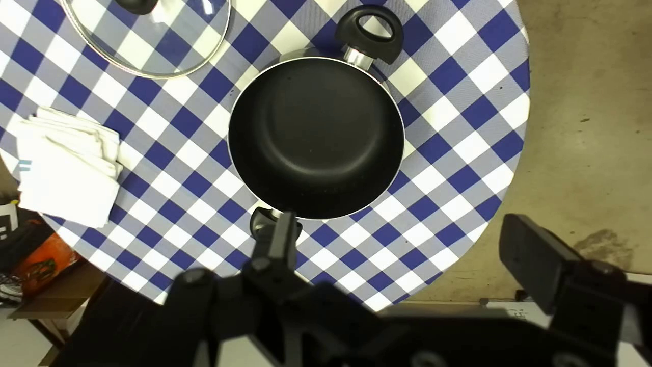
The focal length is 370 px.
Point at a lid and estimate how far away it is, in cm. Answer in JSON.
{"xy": [157, 37], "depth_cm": 55.2}
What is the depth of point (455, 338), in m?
0.088
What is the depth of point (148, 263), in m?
0.785
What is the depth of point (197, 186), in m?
0.681
